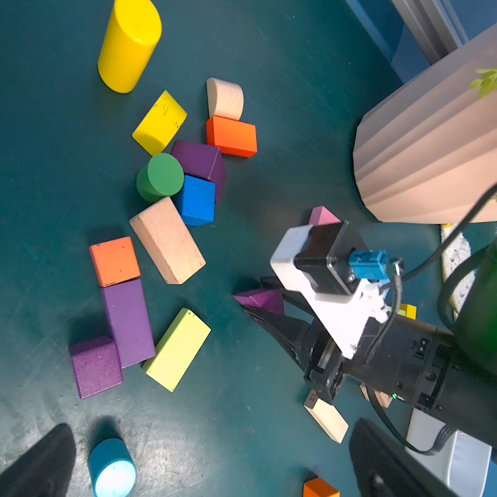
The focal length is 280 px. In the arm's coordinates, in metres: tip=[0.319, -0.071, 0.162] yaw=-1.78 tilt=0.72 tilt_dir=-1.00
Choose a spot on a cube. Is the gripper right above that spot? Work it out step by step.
Cube: at (95, 365)
Where the gripper would land: (120, 348)
Gap right in the picture ≈ -0.017 m
Gap up in the picture ≈ -0.008 m
Picture right, in the arm's axes = (cos(yaw), sin(yaw)) = (cos(-1.78), sin(-1.78)) = (-0.208, -0.978)
Picture up, in the arm's axes = (-sin(yaw), cos(yaw)) = (0.978, -0.208)
Move = gap right × picture right + gap up × picture up = -0.017 × (-0.208, -0.978) + (-0.008) × (0.978, -0.208) = (-0.004, 0.018) m
New position = tip + move = (0.319, -0.071) + (-0.004, 0.018) = (0.315, -0.053) m
Length of the move = √((-0.004)² + 0.018²) = 0.018 m
Lined up (within 0.02 m)? 0.018 < 0.02, so yes
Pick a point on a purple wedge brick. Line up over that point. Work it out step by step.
Purple wedge brick: at (261, 299)
Where the gripper would land: (120, 348)
Gap right in the picture ≈ 0.132 m
Gap up in the picture ≈ 0.027 m
Picture right, in the arm's axes = (cos(yaw), sin(yaw)) = (cos(-1.78), sin(-1.78)) = (-0.208, -0.978)
Picture up, in the arm's axes = (-sin(yaw), cos(yaw)) = (0.978, -0.208)
Move = gap right × picture right + gap up × picture up = 0.132 × (-0.208, -0.978) + 0.027 × (0.978, -0.208) = (-0.001, -0.135) m
New position = tip + move = (0.319, -0.071) + (-0.001, -0.135) = (0.318, -0.206) m
Length of the move = √((-0.001)² + (-0.135)²) = 0.135 m
Lined up to begin with (within 0.02 m)? 0.135 ≥ 0.02, so no
